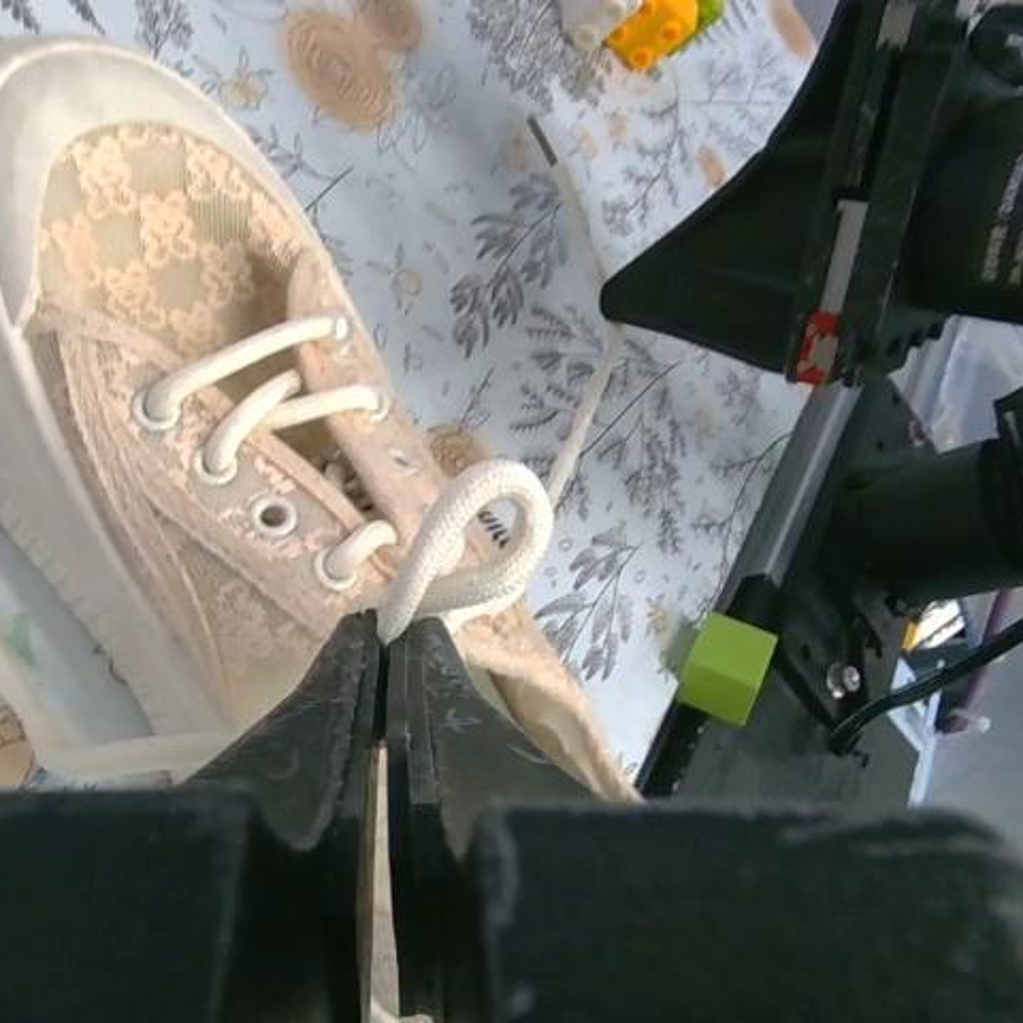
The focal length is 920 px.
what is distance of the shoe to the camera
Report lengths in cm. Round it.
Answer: 18
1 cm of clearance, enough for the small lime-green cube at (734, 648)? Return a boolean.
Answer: false
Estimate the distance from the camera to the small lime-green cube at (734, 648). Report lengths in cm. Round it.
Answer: 32
